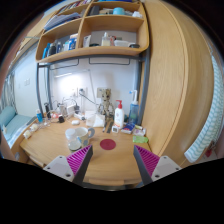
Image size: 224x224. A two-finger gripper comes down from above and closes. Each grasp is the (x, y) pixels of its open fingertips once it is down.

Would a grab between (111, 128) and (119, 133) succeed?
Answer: Yes

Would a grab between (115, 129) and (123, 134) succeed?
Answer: No

